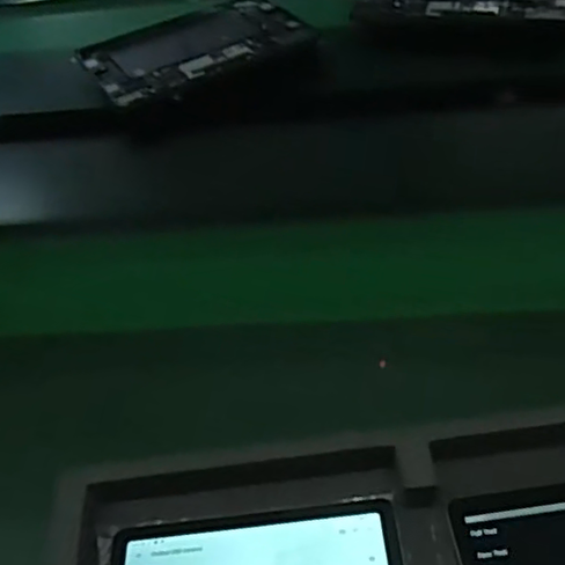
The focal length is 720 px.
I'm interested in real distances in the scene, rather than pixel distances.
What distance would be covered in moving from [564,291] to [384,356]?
1.400ft

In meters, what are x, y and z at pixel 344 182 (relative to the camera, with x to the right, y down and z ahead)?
(0.077, -0.123, 0.890)

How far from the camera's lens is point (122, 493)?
44.6 cm

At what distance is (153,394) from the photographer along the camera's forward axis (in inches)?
26.30

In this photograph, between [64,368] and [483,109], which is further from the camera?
[483,109]

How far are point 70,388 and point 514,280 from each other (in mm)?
532

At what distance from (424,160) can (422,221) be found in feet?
0.246

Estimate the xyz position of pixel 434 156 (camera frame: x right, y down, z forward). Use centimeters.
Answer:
(18.5, -15.2, 87.4)

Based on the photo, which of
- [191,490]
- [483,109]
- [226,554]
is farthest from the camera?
[483,109]

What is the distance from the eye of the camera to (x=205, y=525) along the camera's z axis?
43.5 cm

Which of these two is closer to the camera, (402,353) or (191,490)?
(191,490)

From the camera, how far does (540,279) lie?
0.870 meters

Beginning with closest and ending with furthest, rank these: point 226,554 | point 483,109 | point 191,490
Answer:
1. point 226,554
2. point 191,490
3. point 483,109

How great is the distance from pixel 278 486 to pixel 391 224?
506 millimetres

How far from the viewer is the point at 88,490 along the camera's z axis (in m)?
0.432

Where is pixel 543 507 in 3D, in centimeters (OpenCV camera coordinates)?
(15.2, 13.1, 41.4)

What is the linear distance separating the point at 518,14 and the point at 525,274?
0.304 meters

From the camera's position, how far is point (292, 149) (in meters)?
0.873

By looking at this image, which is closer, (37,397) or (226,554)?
(226,554)

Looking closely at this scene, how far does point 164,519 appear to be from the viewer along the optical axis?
17.39 inches

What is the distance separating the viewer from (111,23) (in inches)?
50.38

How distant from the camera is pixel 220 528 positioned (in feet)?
1.417
